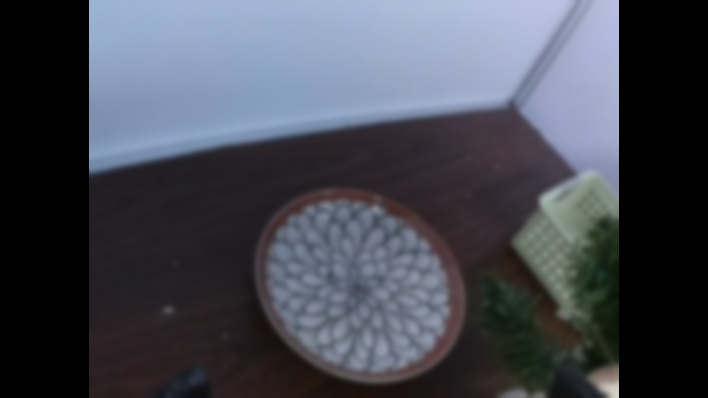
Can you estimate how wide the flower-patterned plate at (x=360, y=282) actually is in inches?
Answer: 8.0 inches
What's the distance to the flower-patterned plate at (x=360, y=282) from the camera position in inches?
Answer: 15.3 inches
